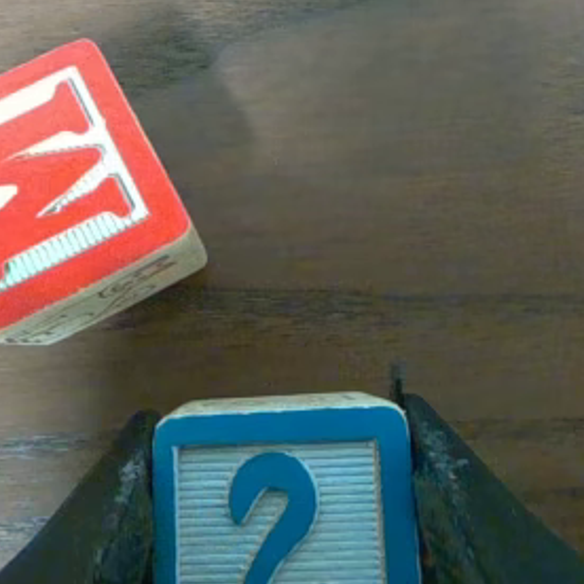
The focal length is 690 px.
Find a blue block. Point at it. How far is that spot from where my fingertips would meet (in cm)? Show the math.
Where the fingertips would meet: pixel (262, 469), depth: about 9.5 cm
Blue block: pixel (282, 470), depth: about 7.7 cm
Forward = object depth - fingertip depth = 7.7 - 9.5 = -1.8 cm
Right of the fingertips: about 0.2 cm
Down from the fingertips: about -0.6 cm
Distance = sqrt(forward^2 + right^2 + down^2) = sqrt((-1.8)^2 + 0.2^2 + (-0.6)^2) = 1.9 cm
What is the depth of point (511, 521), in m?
0.063
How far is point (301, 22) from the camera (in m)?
0.123
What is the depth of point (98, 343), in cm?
11.0
